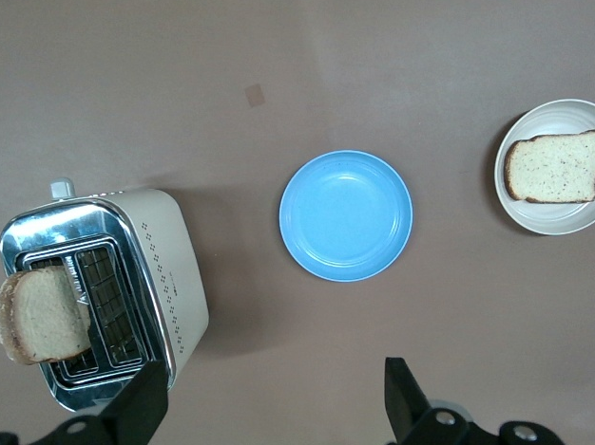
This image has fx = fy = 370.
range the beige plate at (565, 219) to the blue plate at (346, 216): 33.7 cm.
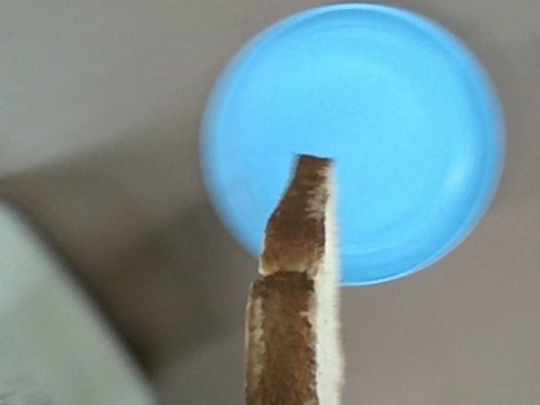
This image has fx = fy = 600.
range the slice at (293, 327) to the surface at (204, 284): 35.5 cm.
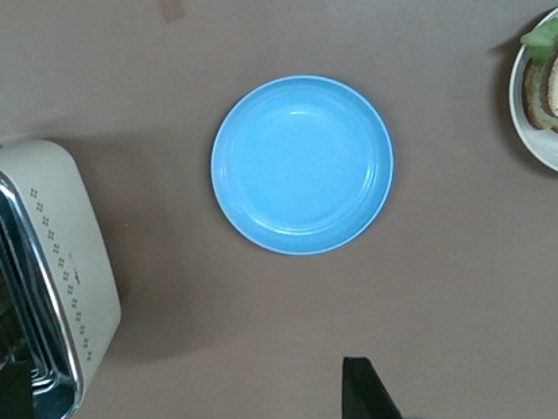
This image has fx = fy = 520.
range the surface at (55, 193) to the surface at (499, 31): 50.0 cm.
